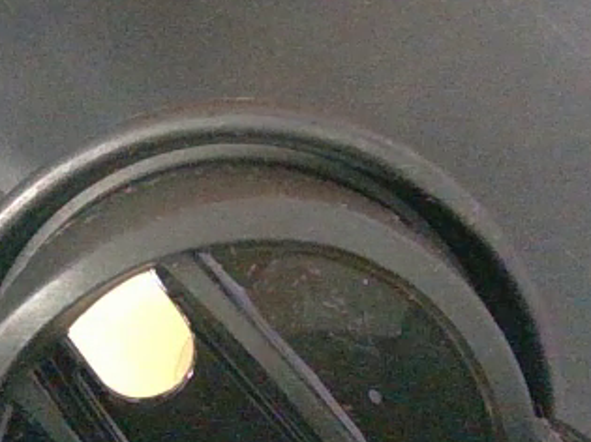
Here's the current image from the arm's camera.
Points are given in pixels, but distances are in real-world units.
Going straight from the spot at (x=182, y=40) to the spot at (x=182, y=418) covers 201 mm.
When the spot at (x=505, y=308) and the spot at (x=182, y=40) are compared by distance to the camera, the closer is the spot at (x=505, y=308).
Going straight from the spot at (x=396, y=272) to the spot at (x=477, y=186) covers 177 mm.
